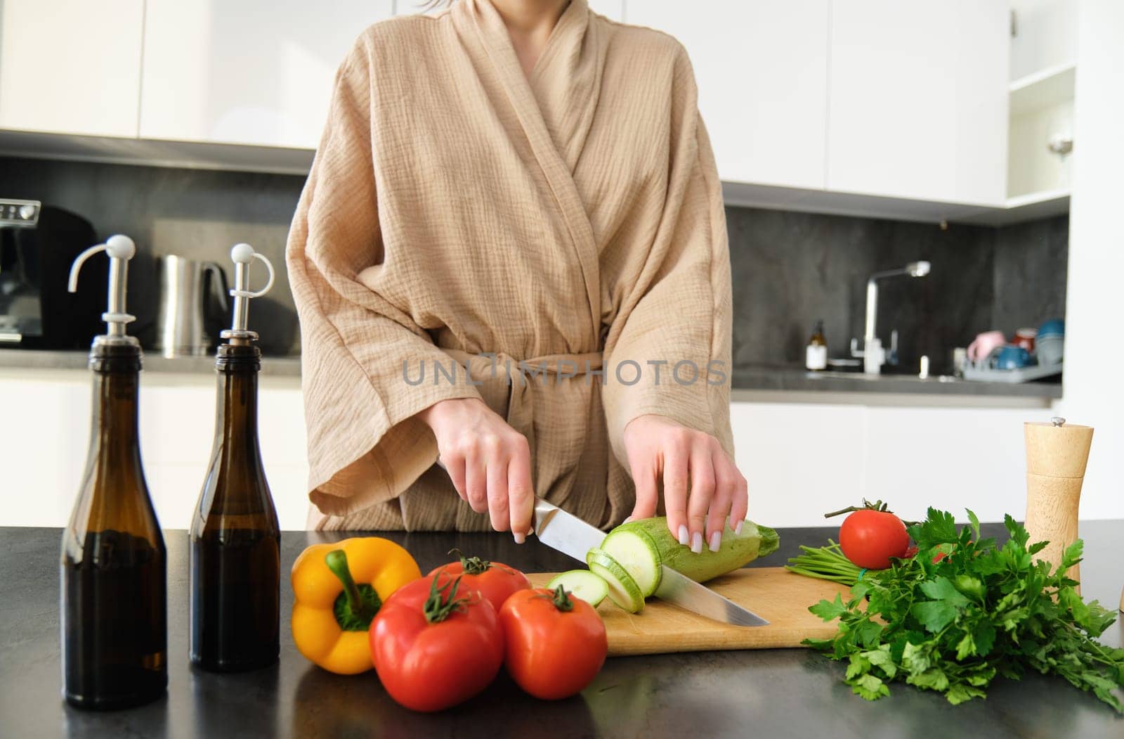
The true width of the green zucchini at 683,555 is 1.9 inches.
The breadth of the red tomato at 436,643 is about 3.2 inches.
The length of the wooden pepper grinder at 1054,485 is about 5.3 inches.
